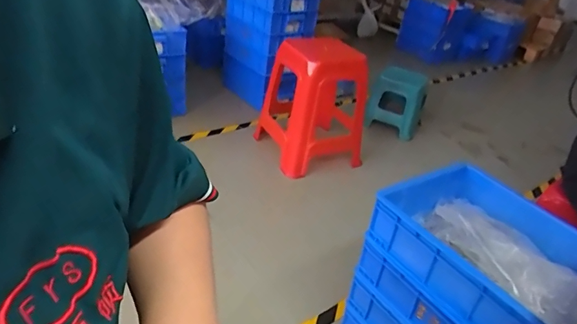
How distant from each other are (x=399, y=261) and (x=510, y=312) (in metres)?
0.211

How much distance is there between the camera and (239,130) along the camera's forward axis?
202.7 centimetres

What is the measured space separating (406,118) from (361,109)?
39.1cm

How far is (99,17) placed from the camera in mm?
212

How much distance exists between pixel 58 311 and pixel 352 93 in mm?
2290

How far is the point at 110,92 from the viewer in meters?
0.224

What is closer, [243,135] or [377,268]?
[377,268]

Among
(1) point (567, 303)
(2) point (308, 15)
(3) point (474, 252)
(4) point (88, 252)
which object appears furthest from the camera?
(2) point (308, 15)

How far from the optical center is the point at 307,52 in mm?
1692

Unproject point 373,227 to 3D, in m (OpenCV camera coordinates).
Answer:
(0.169, 0.130, 0.846)

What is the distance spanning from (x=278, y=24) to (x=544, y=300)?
160.2cm

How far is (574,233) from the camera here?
2.576 ft

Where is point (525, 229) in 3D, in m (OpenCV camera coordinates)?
(0.475, 0.136, 0.856)

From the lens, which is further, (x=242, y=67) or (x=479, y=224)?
(x=242, y=67)

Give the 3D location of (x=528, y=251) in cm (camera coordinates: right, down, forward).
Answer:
(45.2, 16.8, 80.2)

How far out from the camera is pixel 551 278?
0.709m

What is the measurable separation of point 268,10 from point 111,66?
6.111 feet

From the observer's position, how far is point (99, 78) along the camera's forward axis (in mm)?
219

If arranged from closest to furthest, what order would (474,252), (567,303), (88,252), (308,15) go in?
(88,252) → (567,303) → (474,252) → (308,15)

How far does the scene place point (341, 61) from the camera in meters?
1.616

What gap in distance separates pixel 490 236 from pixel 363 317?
1.033ft

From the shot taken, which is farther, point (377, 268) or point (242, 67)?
point (242, 67)

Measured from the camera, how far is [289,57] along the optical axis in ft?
5.341
